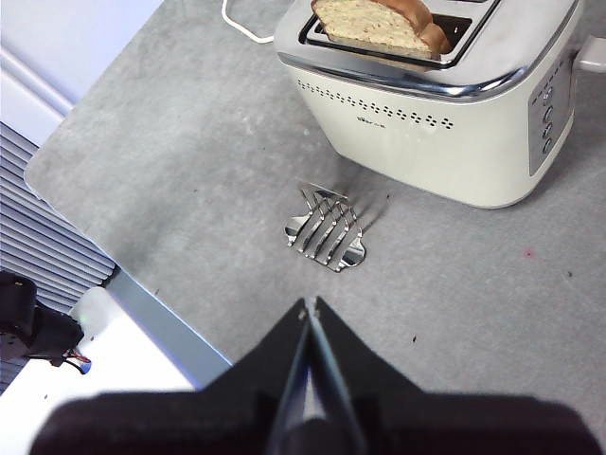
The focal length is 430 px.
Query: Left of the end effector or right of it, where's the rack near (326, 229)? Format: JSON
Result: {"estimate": "right"}
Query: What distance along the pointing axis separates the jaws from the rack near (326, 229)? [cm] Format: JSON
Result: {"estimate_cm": 36.9}
